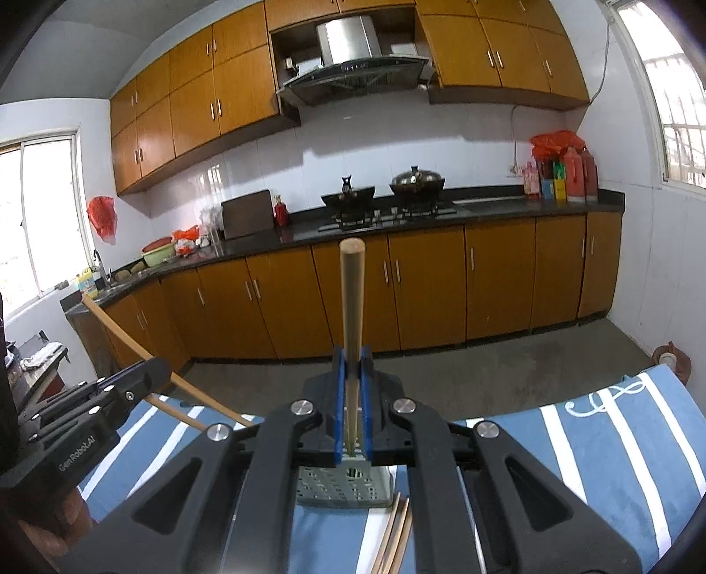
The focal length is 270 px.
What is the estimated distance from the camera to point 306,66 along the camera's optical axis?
1.432 m

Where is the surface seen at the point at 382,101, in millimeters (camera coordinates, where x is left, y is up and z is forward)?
(-208, 1253, 1509)

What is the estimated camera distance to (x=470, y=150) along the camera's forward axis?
5.107 feet

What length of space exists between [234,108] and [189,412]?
5.327 ft

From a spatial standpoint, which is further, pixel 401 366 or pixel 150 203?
pixel 150 203

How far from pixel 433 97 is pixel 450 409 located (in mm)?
1785

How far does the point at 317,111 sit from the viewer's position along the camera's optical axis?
1.578 m

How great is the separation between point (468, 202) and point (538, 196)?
1.835ft

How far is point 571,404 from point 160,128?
242.9cm

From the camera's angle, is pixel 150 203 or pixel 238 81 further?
pixel 150 203

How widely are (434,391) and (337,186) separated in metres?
1.416

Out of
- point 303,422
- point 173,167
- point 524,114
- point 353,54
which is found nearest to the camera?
point 303,422

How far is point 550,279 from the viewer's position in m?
1.249

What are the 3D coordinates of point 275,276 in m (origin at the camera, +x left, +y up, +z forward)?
(0.413, 0.061, 1.429)

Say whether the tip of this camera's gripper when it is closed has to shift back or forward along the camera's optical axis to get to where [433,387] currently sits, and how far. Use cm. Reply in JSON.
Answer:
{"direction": "forward", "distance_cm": 113.7}

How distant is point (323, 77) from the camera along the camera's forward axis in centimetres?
113.0

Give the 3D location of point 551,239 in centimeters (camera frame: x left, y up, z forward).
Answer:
(-108.5, 26.5, 116.6)

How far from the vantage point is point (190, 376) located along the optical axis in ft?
5.430

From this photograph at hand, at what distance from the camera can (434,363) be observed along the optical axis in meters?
1.439

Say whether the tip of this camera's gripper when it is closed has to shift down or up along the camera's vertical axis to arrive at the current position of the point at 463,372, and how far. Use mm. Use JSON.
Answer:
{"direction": "down", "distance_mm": 415}

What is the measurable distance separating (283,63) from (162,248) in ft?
5.452

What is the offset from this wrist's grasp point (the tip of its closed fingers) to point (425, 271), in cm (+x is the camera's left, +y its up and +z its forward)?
(-37.0, 12.0, 120.2)

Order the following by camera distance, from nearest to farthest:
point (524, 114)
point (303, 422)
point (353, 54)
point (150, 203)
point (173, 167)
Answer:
point (303, 422)
point (353, 54)
point (524, 114)
point (173, 167)
point (150, 203)

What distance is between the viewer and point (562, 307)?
1300 mm

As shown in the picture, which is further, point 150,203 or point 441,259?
point 150,203

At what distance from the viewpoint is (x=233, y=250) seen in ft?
4.875

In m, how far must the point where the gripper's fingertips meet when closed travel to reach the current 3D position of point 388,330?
1.389
